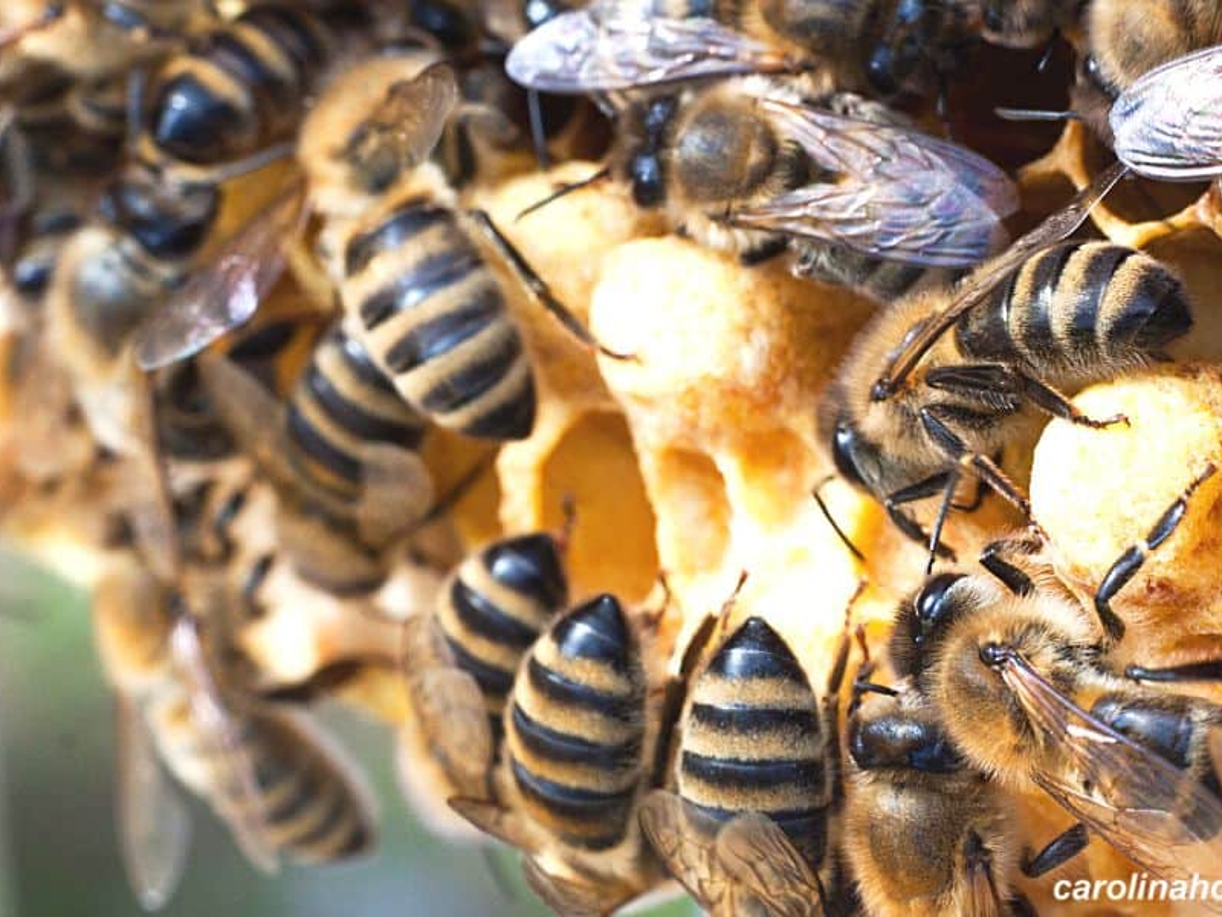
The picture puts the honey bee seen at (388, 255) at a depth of 9 centimeters.
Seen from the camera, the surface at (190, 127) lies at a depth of 9 centimeters.
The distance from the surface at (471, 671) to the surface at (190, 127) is 2 centimeters.
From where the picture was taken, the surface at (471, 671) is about 8 centimeters away.
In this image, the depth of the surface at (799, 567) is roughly 8 centimeters.
